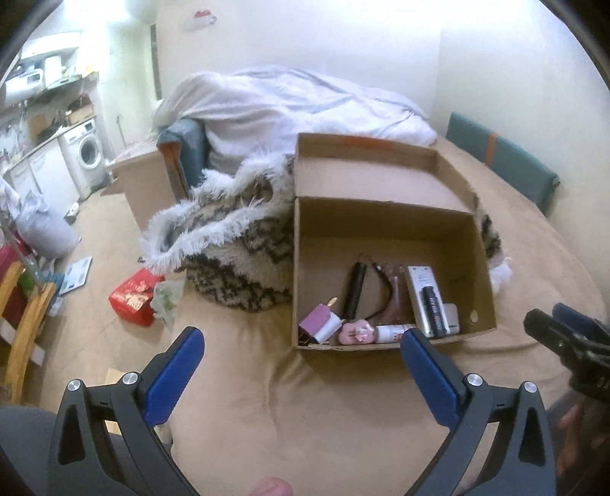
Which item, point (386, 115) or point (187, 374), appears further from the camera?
point (386, 115)

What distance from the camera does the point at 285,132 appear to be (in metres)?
0.50

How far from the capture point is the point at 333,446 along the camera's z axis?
211mm

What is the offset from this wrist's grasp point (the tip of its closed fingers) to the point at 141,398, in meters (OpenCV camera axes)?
(-0.054, 0.012, -0.076)

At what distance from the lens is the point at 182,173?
0.46m

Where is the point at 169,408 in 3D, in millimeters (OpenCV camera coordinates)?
(-51, 56, 65)

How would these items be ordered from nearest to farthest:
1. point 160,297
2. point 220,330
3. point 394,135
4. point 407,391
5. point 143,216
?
point 407,391 → point 220,330 → point 160,297 → point 143,216 → point 394,135

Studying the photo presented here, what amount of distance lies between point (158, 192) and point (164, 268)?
0.55 meters

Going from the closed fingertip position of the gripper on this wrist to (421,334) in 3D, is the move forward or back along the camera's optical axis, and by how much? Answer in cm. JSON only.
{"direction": "back", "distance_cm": 3.4}

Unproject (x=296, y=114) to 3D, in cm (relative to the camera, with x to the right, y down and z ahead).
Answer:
(-2.8, -64.9, 90.7)

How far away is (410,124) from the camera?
1.00 m

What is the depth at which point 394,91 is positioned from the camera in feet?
4.37

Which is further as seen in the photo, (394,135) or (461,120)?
(461,120)

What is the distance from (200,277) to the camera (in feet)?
1.12

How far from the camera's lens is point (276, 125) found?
19.28 inches

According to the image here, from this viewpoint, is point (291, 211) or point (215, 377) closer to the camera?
point (215, 377)

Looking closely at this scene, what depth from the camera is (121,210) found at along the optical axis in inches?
55.60

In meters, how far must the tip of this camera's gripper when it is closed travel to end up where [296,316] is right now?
0.11

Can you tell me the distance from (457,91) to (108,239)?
2638 mm

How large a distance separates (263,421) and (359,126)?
1.06 m

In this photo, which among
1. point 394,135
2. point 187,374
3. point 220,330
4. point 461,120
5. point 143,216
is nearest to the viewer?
point 187,374

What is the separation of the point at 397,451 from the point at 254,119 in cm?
68.8

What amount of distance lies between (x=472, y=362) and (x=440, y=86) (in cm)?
195.6

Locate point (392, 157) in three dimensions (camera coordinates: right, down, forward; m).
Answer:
(0.176, -0.201, 0.409)

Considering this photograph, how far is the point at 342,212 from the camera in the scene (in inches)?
12.31

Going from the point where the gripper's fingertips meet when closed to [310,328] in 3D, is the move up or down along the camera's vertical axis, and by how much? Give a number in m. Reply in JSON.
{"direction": "down", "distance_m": 0.050}

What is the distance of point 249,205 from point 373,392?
318 millimetres
